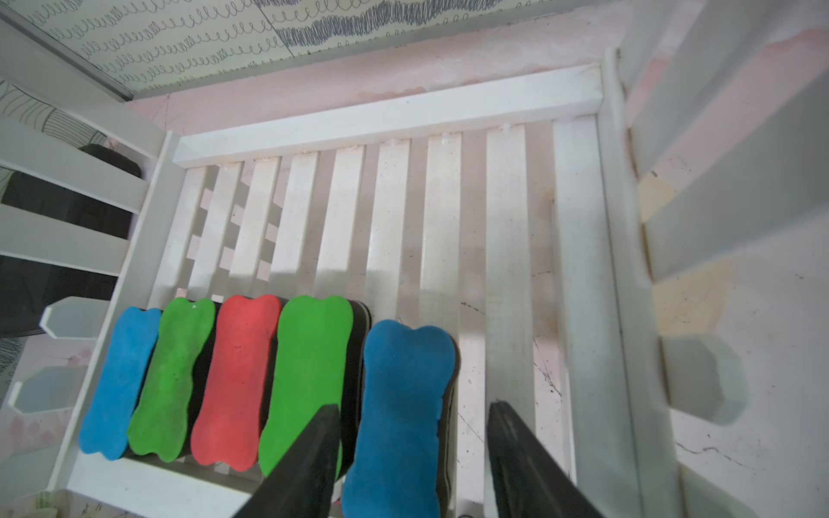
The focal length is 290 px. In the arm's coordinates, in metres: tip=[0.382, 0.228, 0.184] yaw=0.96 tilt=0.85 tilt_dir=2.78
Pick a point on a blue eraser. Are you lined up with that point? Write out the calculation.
Blue eraser: pixel (404, 359)
Where the gripper would land if it went straight down: (422, 413)
Offset right in the image ≈ -0.007 m
Offset up in the image ≈ 0.018 m
Image right, in the arm's axes = (cos(yaw), sin(yaw)) = (cos(0.96), sin(0.96)) = (0.574, 0.819)
Image up, in the arm's axes = (-sin(yaw), cos(yaw)) = (-0.819, 0.574)
Move = offset right · image right + offset up · image up = -0.007 · (0.574, 0.819) + 0.018 · (-0.819, 0.574) = (-0.019, 0.005) m
Goal = tip + move = (0.382, 0.228) + (-0.019, 0.005) = (0.363, 0.233) m
Distance to move = √((-0.019)² + 0.005²) = 0.01965 m
Lined up (within 0.02 m)? 0.01965 < 0.02, so yes
